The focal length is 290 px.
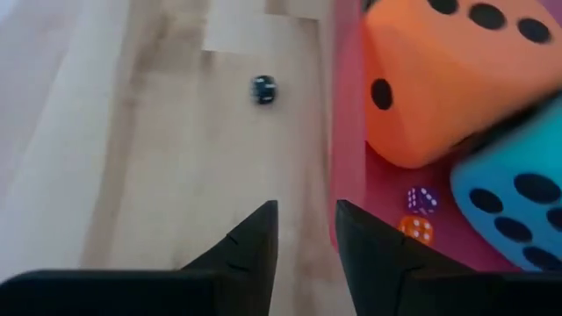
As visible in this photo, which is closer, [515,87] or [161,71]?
[515,87]

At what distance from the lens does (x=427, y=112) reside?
137 millimetres

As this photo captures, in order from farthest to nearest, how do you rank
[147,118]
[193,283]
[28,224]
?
[147,118] > [28,224] > [193,283]

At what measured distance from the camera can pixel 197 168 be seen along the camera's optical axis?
0.168 meters

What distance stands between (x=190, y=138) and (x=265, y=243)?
0.122 metres

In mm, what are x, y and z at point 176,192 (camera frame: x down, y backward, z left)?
(18, -161, 60)

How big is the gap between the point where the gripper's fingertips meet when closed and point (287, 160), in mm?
72

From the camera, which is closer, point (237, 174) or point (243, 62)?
point (237, 174)

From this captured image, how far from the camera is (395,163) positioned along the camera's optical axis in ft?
0.554

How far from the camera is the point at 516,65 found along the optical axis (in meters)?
0.120

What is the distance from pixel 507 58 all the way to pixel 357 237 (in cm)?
10.7

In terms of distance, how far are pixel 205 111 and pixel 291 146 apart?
0.199 feet

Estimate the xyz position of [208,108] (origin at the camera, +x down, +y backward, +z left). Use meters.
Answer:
(-0.034, -0.186, 0.049)

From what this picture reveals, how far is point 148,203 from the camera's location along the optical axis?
0.514 feet

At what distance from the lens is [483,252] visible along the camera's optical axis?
0.543 ft

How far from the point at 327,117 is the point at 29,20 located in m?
0.215

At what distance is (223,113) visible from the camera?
0.186m

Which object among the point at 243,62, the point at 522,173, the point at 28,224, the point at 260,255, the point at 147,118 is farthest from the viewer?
the point at 243,62

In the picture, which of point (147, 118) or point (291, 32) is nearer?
point (147, 118)

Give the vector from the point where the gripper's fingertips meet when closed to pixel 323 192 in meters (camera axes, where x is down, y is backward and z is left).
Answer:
(0.000, -0.064, -0.014)

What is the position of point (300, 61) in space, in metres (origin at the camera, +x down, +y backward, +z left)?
(-0.074, -0.213, -0.013)

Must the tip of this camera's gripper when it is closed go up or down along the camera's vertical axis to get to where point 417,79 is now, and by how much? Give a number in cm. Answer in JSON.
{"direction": "up", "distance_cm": 5.7}

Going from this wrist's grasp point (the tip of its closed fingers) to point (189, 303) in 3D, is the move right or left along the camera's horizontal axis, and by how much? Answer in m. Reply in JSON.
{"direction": "left", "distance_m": 0.022}

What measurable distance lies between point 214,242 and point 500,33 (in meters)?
0.170

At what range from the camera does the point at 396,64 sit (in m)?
0.134

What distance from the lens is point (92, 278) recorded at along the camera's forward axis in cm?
3.4

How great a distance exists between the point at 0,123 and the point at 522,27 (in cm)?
27.7
